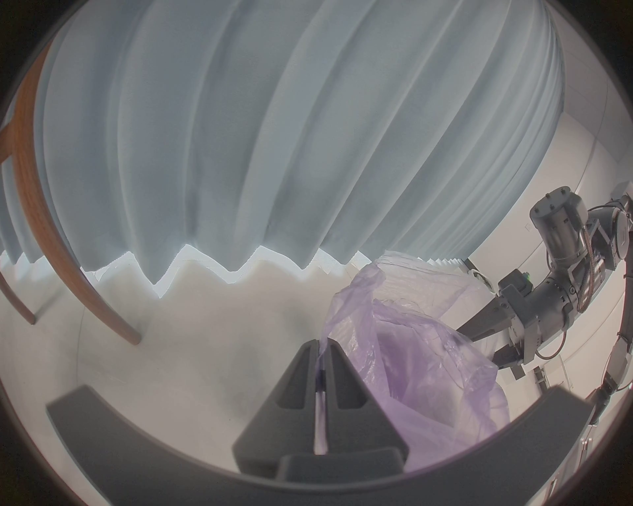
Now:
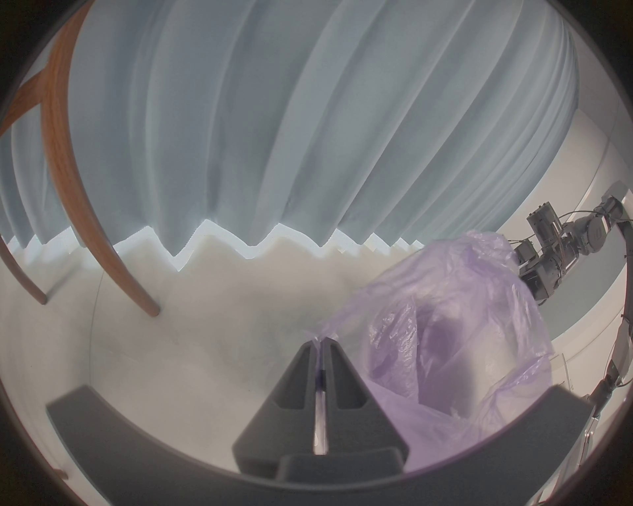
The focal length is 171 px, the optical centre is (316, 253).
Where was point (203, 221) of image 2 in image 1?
[183, 246]
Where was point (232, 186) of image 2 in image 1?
[210, 211]
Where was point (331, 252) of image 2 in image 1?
[314, 274]
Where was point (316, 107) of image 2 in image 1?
[291, 130]
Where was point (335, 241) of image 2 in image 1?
[318, 262]
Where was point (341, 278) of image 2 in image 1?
[325, 300]
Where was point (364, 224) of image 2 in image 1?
[348, 244]
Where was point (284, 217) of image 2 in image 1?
[265, 240]
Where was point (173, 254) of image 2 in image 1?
[153, 281]
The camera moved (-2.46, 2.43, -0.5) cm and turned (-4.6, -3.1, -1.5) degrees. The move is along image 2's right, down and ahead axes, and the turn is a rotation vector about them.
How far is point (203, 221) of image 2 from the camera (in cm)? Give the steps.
Match in image 1: (183, 246)
Lens distortion: too large to triangulate
Depth ≈ 40.1 cm
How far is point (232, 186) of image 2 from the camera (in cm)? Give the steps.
Match in image 1: (210, 211)
Lens distortion: too large to triangulate
Depth ≈ 33.2 cm
